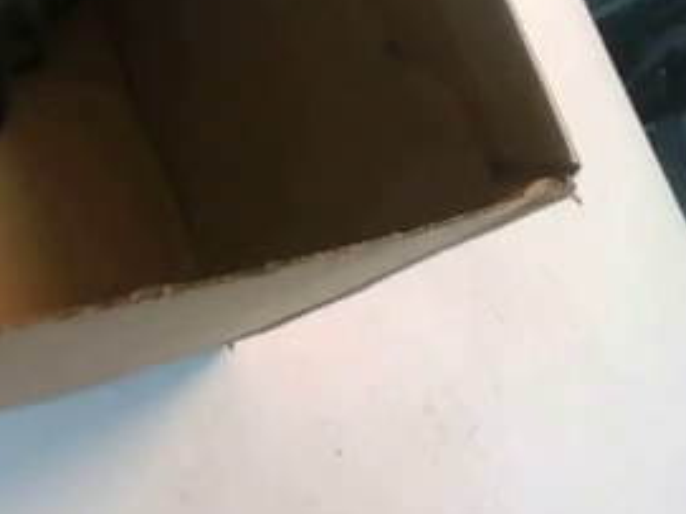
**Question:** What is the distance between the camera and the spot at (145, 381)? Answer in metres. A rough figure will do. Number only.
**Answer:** 0.42

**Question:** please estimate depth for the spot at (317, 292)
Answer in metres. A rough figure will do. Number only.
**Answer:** 0.37

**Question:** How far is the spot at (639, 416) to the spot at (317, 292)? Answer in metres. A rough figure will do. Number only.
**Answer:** 0.32

